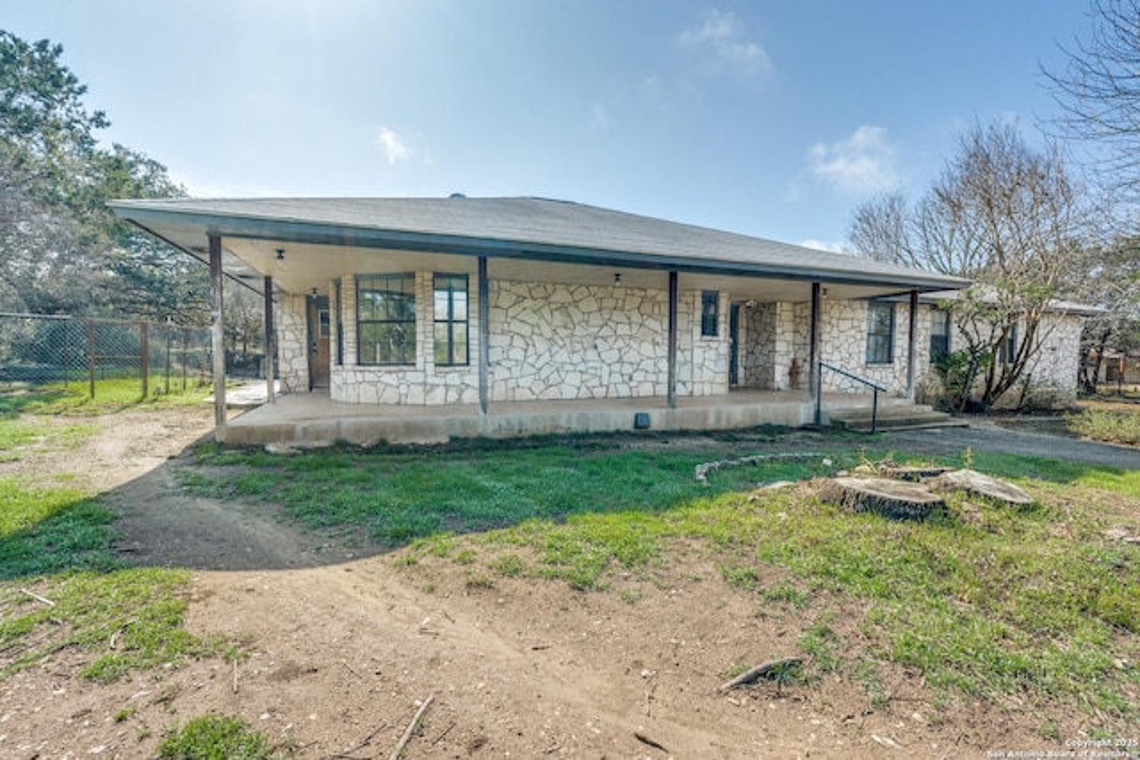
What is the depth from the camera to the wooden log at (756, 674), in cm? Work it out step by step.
Edges: (723, 683), (801, 665)
Real size parallel to the image plane ≈ 37.8 cm
Size in pixels = √((801 − 723)² + (683 − 665)²) = 80 px
Focal length ≈ 490 px
Distance = focal length × real size ÷ size in pixels = 490 × 37.8 ÷ 80 = 231.5 cm
